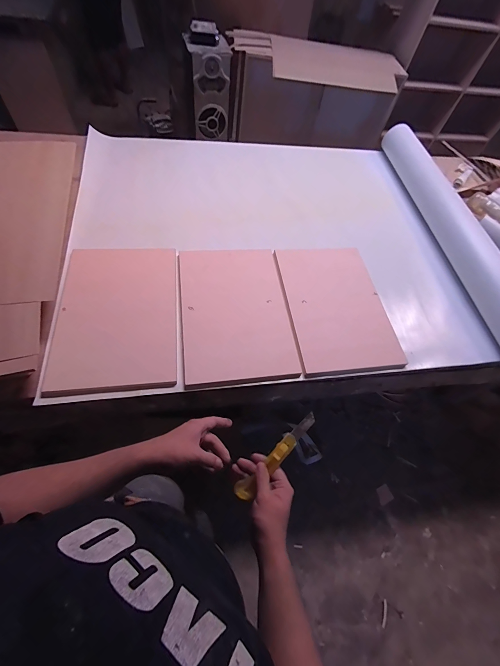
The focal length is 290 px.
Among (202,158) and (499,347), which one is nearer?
(499,347)

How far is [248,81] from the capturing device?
6.062 ft

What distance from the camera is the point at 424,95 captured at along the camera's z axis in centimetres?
207.9

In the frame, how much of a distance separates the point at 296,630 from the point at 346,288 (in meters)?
0.894

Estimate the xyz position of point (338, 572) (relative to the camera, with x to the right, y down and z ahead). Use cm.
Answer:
(38.6, 104.7, 127.3)

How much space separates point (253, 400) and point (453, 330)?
0.793m

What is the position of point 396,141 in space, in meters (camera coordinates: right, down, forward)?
(0.693, -0.908, 1.377)

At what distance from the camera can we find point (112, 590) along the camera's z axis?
21.4 centimetres

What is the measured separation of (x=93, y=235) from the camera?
1.049 metres

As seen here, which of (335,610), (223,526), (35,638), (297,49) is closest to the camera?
(35,638)

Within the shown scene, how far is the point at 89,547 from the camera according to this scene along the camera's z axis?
0.795 ft

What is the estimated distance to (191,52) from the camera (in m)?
1.499

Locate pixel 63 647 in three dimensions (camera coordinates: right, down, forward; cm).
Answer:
(-10.8, 18.3, 16.9)

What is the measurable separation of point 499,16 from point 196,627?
9.711 ft

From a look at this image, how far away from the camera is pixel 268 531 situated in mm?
452

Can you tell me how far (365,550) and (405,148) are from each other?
6.089 ft

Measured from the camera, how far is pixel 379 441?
157.0 cm

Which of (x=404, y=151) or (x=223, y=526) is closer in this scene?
(x=223, y=526)

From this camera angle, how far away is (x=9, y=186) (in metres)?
0.875

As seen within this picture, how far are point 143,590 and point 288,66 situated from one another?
7.582ft

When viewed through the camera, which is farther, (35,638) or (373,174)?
(373,174)

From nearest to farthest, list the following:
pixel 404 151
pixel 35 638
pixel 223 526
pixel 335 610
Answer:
pixel 35 638, pixel 223 526, pixel 335 610, pixel 404 151

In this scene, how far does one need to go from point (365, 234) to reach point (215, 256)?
81.3 centimetres
